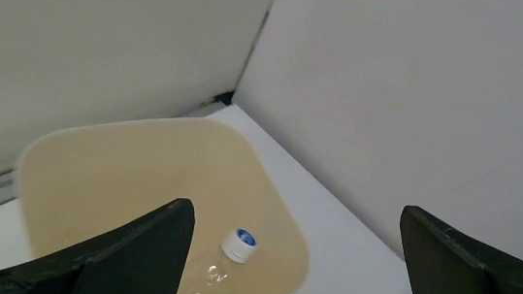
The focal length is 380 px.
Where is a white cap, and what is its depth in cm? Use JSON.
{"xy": [238, 246], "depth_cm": 41.0}
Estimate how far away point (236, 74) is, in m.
0.825
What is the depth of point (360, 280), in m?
0.686
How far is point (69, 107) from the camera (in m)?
0.538
